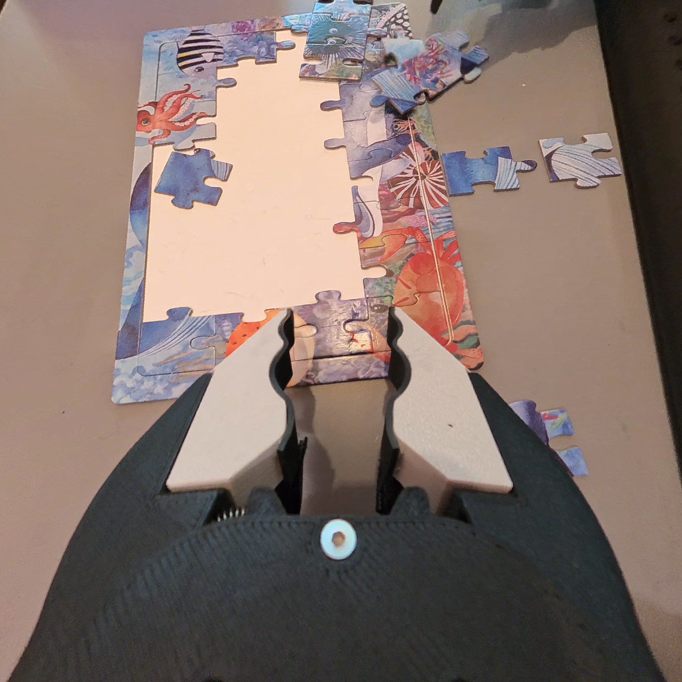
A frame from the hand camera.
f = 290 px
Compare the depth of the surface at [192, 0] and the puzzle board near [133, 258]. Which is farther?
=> The surface at [192, 0], it's more distant.
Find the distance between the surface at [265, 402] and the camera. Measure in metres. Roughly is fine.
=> Maybe 0.08 m.
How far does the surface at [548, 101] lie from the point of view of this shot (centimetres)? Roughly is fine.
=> 21 cm, roughly.
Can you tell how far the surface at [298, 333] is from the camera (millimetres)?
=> 173 mm from the camera.
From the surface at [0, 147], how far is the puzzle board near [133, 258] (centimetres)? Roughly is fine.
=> About 15 cm.
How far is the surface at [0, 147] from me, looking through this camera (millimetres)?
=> About 215 mm from the camera.
